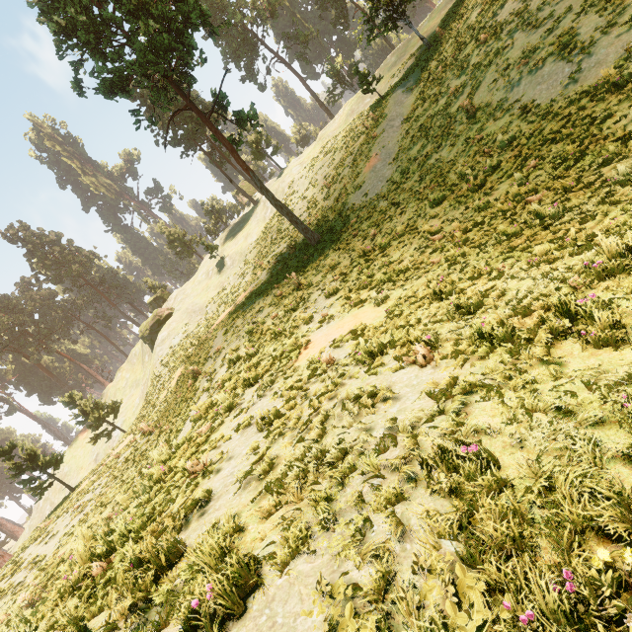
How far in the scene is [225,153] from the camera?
165 ft

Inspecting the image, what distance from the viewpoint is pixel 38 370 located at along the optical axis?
221ft

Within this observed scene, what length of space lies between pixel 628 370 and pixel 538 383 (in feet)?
2.43

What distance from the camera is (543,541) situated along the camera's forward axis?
208 cm

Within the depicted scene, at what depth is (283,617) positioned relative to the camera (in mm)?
2266

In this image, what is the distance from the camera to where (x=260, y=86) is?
54.8 meters

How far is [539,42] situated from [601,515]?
57.1 ft

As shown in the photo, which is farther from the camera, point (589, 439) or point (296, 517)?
point (296, 517)

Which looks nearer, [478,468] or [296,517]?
[478,468]

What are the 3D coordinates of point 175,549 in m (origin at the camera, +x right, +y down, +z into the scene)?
(-1.52, 2.53, 3.42)

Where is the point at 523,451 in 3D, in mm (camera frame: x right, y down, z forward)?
(1828, 1194, 2779)

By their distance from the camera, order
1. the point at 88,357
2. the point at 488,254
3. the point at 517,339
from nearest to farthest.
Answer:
the point at 517,339
the point at 488,254
the point at 88,357

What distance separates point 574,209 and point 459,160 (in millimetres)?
8083

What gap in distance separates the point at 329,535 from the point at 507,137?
13.8m

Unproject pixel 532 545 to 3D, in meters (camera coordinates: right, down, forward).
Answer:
(1.43, 1.52, 2.09)

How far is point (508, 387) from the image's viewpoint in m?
3.61

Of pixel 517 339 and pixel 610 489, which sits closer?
pixel 610 489

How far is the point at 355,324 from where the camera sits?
8836 millimetres

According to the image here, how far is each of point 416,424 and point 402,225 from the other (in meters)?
10.4

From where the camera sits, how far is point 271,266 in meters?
25.5

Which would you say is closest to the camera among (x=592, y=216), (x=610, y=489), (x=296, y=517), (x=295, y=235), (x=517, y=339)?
(x=610, y=489)

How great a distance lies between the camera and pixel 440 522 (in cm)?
236

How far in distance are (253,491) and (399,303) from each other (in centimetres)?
576
